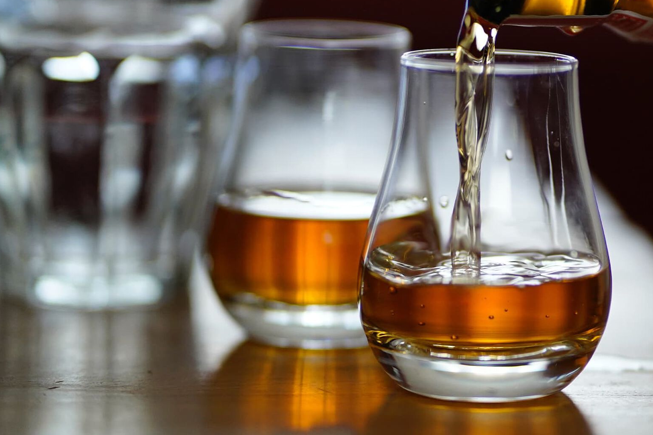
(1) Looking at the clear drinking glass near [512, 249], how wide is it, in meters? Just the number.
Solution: 0.060
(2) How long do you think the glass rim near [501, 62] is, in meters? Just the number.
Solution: 0.046
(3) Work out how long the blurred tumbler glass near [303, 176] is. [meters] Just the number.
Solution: 0.094
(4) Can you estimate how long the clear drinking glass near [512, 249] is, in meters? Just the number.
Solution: 0.089
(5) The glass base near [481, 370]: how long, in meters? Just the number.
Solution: 0.050
